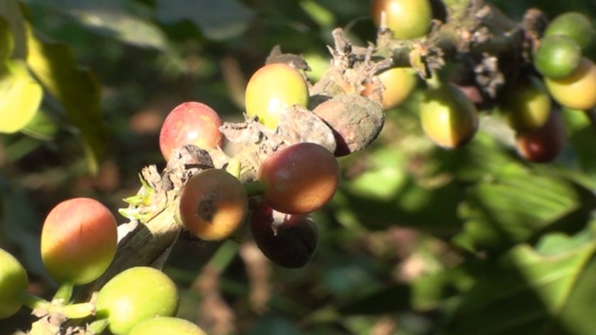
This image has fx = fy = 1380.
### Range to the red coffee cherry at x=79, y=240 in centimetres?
21.9

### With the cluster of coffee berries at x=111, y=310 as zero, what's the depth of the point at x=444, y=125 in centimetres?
8.3

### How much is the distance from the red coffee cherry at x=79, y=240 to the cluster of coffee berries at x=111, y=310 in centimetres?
1.2

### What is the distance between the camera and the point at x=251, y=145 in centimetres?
23.6

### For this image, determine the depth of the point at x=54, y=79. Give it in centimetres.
37.2

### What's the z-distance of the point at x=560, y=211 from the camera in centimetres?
40.5

